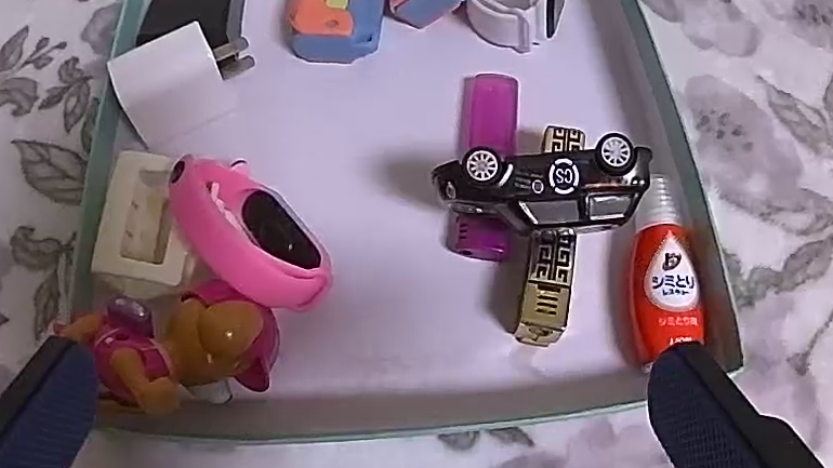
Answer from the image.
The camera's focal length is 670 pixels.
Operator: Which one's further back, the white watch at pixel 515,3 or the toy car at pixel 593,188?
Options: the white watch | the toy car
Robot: the white watch
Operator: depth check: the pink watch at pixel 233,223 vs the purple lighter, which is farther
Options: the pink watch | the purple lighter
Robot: the purple lighter
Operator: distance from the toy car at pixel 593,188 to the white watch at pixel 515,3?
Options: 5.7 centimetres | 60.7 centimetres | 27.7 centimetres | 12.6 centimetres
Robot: 12.6 centimetres
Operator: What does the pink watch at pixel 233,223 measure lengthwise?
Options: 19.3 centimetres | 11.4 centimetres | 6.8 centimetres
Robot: 6.8 centimetres
